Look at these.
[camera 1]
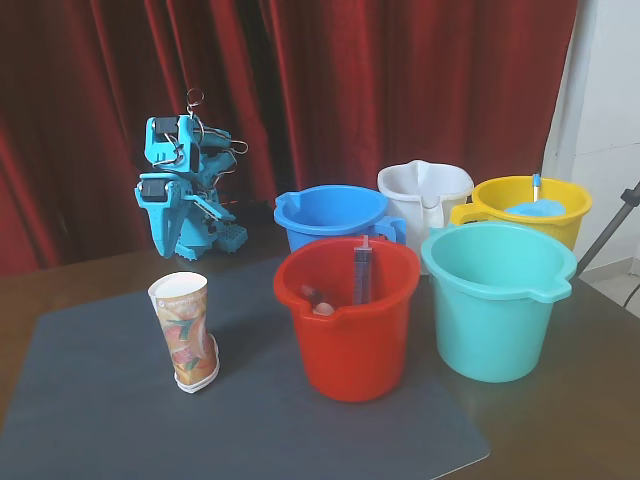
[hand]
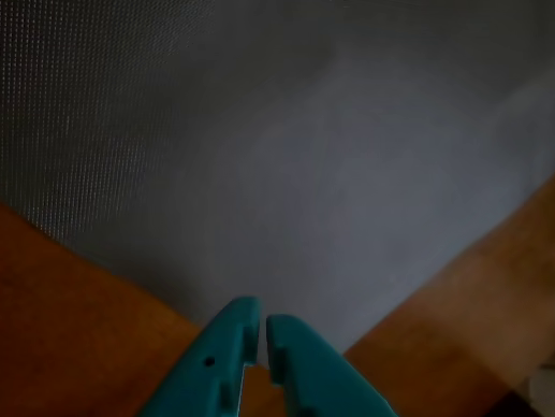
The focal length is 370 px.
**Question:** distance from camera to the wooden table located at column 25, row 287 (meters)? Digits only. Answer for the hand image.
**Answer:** 0.119

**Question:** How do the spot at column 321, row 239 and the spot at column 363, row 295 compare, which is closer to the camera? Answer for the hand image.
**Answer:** spot at column 321, row 239

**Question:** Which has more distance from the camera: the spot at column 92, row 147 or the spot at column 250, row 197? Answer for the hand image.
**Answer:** spot at column 250, row 197

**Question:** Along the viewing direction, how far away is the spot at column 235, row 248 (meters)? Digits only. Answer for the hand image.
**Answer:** 0.157

